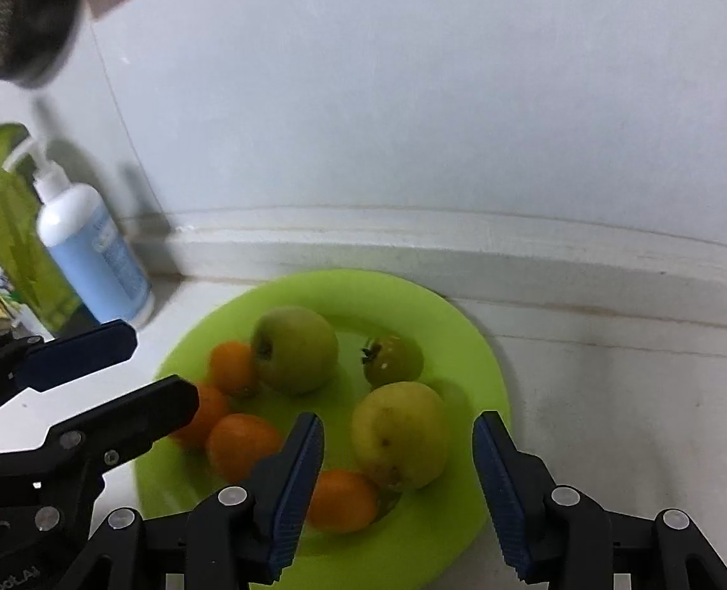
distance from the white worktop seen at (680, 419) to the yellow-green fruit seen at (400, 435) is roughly 18 centimeters
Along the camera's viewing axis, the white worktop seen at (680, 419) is 17 centimeters out.
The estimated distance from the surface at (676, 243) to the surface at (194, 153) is 34 centimeters.
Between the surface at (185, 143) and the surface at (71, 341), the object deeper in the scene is the surface at (185, 143).
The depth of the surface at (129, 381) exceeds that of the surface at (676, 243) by 7 centimeters.
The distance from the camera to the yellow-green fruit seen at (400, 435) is 15 centimeters.
